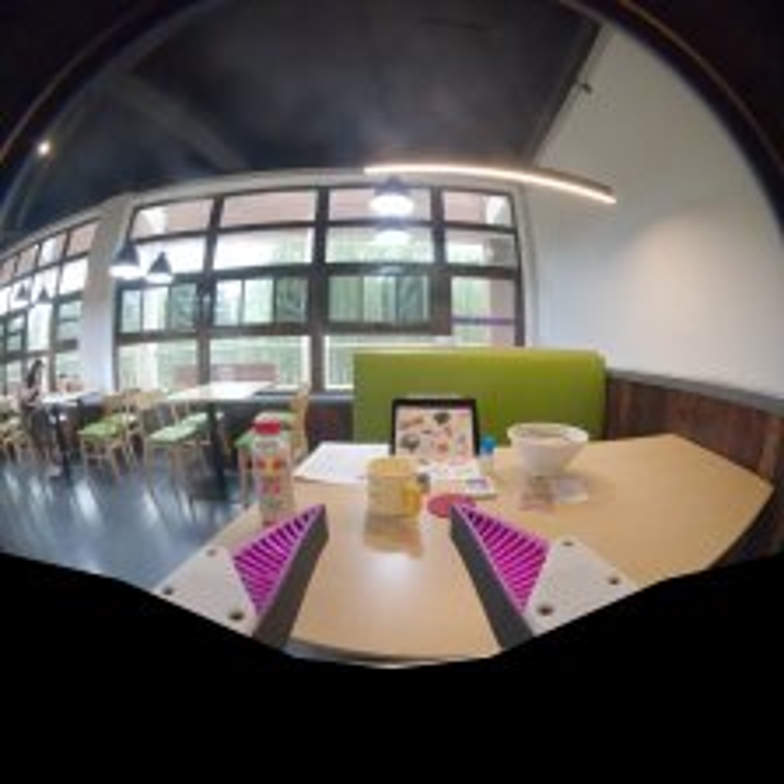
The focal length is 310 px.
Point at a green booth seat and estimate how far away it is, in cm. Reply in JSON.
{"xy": [481, 383], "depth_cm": 132.5}
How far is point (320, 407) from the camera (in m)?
2.84
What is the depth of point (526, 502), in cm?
49.2
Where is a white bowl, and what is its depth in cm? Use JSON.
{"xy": [547, 449], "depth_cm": 53.6}
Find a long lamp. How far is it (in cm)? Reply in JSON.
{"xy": [491, 173], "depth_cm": 93.4}
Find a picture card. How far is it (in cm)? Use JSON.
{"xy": [435, 432], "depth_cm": 80.6}
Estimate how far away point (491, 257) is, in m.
3.02
